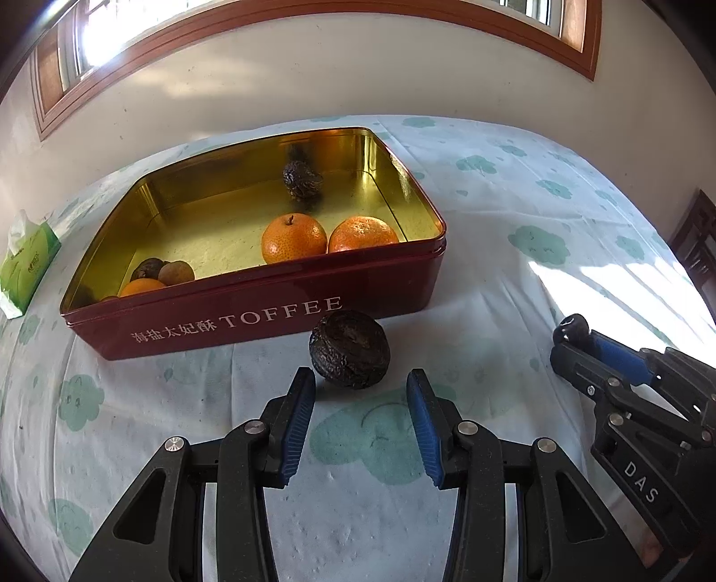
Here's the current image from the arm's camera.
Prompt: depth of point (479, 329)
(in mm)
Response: It's about 146 millimeters away.

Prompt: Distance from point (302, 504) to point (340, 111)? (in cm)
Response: It's about 62.0 centimeters.

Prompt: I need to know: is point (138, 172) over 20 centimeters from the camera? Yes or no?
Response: Yes

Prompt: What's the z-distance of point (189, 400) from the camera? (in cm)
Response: Roughly 11.9 centimeters.

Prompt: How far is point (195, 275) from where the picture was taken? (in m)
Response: That's 0.172 meters.

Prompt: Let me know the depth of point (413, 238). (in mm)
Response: It's 177 millimeters away.

